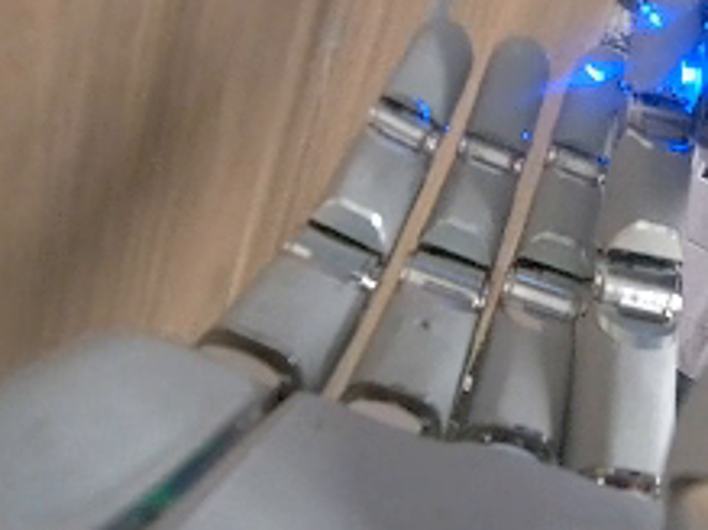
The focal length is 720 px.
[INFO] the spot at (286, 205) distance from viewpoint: 31 cm
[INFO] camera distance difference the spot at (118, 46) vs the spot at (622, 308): 10 cm
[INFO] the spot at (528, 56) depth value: 15 cm
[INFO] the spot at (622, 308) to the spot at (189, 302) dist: 20 cm
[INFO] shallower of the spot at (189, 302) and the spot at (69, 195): the spot at (69, 195)
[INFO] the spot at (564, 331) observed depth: 12 cm
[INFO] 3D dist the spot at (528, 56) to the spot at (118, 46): 11 cm
